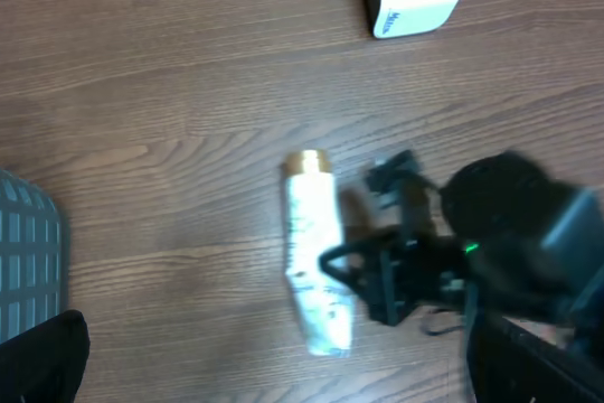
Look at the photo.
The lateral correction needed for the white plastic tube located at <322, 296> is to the right.
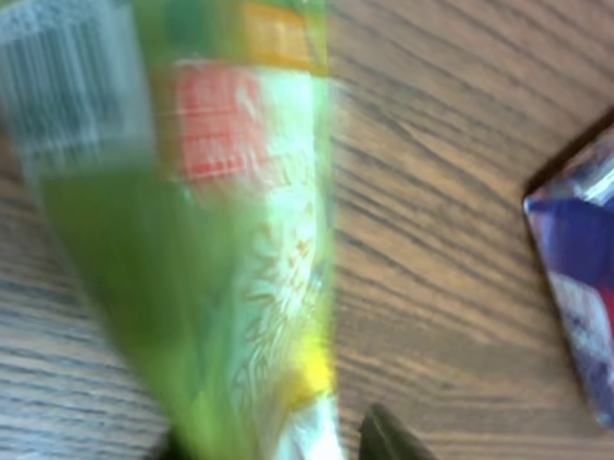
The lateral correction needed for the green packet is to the left.
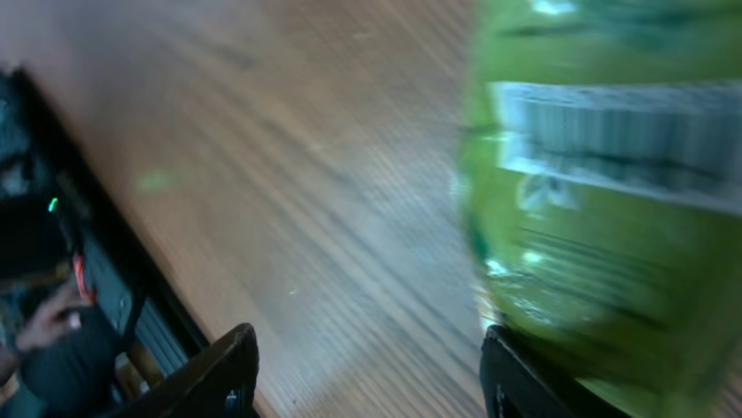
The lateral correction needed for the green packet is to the right.
